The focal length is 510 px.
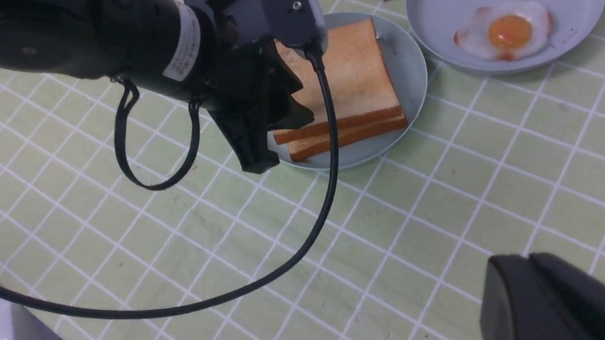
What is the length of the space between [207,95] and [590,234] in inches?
12.32

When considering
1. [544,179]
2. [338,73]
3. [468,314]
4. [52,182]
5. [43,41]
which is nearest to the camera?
[43,41]

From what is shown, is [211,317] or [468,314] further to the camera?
[211,317]

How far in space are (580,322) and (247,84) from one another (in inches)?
11.42

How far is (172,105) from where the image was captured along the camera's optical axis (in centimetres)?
57.5

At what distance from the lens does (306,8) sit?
31.7 cm

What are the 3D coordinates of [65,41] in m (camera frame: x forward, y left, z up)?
(0.260, 0.118, 0.064)

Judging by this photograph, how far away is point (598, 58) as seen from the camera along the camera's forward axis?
46.2 centimetres

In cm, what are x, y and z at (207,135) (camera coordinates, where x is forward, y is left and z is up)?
(54.4, 10.0, 3.7)

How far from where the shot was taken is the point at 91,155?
0.57 metres

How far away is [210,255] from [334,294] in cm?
12.6

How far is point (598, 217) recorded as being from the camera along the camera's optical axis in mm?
404

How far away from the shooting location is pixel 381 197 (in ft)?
1.51

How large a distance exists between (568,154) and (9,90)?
0.64 meters

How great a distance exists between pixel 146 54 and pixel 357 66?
0.753 feet

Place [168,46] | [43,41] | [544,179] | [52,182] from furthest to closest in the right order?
[52,182] → [544,179] → [168,46] → [43,41]

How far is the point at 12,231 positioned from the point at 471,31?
0.52 meters

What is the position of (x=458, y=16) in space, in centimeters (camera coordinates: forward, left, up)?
(52.0, -16.0, 15.7)

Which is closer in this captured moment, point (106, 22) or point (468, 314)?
point (106, 22)

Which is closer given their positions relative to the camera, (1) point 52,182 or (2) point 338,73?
(2) point 338,73

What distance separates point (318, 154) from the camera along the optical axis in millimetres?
493

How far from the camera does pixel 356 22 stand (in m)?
0.50

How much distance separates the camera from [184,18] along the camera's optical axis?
1.032ft
